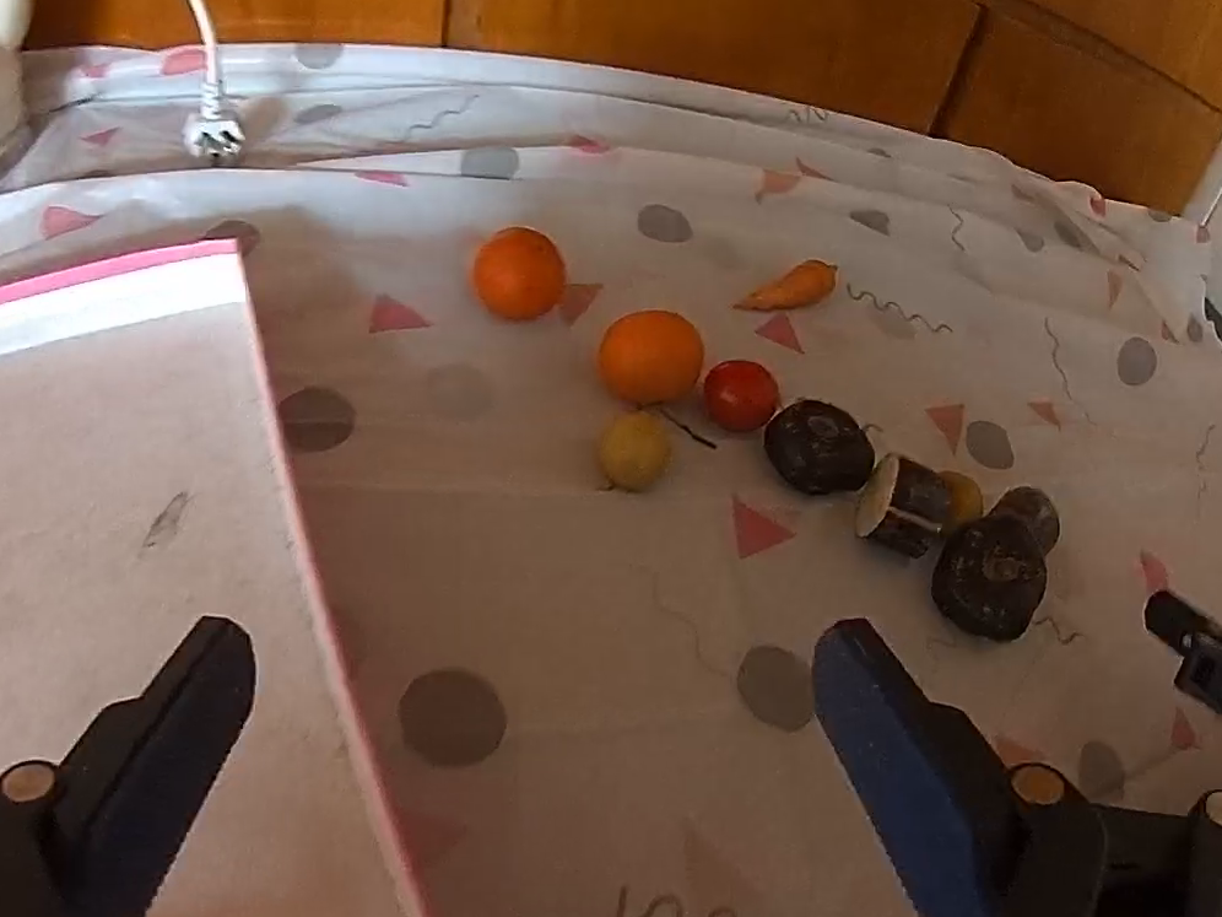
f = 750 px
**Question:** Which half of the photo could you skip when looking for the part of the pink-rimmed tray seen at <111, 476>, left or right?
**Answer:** Right

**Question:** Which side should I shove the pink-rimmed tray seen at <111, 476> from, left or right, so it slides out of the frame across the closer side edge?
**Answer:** Right

